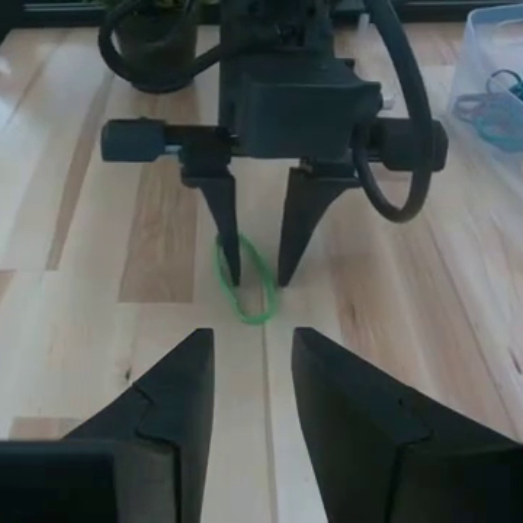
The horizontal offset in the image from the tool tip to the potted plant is 6 cm to the left.
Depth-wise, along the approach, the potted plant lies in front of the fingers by 35 cm.
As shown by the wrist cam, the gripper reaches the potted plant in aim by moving up.
